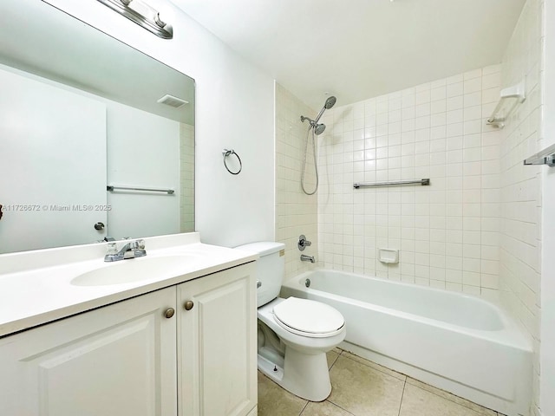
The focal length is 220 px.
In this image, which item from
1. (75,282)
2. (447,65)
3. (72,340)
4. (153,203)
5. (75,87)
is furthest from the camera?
(447,65)

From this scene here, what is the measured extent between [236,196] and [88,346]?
1.11 meters

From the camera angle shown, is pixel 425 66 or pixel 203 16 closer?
pixel 203 16

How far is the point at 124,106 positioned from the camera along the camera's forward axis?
105cm

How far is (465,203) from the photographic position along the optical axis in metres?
1.75

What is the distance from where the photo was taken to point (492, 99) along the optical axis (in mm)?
1651

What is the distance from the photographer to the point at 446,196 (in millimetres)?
1822

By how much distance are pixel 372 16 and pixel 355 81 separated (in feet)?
2.11

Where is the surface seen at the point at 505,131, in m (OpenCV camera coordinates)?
(1.58, -0.53, 1.53)

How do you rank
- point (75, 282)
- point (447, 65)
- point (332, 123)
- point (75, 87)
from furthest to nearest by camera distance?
point (332, 123) > point (447, 65) > point (75, 87) > point (75, 282)

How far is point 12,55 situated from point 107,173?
466 mm

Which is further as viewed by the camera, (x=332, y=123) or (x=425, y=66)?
(x=332, y=123)

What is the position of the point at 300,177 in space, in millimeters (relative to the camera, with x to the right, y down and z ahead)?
(228, -306, 2195)

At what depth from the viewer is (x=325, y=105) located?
1983 mm

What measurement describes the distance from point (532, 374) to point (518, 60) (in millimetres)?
1687

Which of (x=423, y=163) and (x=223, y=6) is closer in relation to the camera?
(x=223, y=6)

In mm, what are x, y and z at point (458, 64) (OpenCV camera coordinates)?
(1335, -1060, 1632)

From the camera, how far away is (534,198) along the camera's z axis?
3.54 feet

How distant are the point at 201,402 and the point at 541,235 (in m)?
1.58

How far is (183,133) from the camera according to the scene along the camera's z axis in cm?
125

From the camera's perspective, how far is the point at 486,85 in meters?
1.66

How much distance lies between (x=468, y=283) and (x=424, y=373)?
2.71 feet

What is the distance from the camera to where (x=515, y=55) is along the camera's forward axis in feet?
4.34
